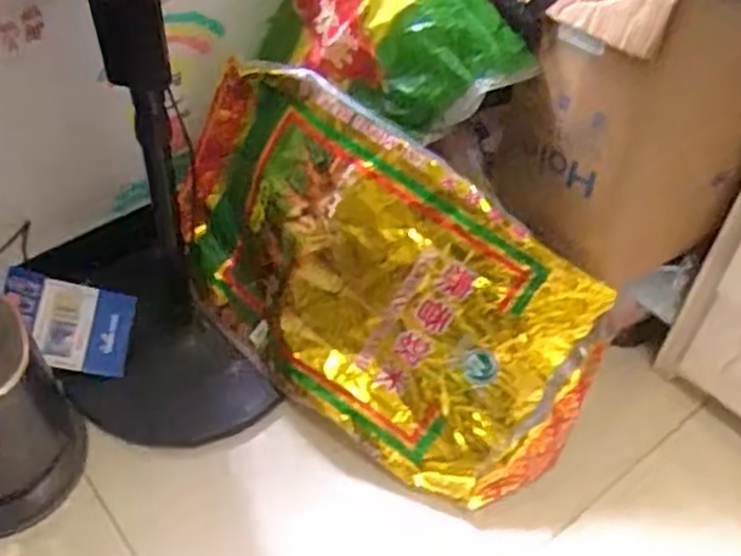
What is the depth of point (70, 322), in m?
1.22
